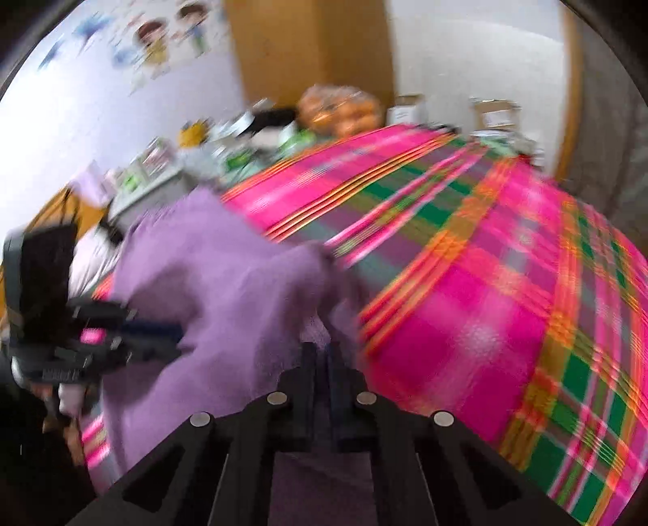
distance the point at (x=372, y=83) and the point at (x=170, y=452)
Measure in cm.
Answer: Approx. 143 cm.
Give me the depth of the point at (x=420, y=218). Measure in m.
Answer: Approx. 0.23 m.
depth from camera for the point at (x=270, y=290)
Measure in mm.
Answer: Approx. 161 mm.
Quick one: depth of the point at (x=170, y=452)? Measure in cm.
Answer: Approx. 5 cm.
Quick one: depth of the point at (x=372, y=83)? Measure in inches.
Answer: Approx. 37 in.
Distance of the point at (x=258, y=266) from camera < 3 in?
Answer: No.
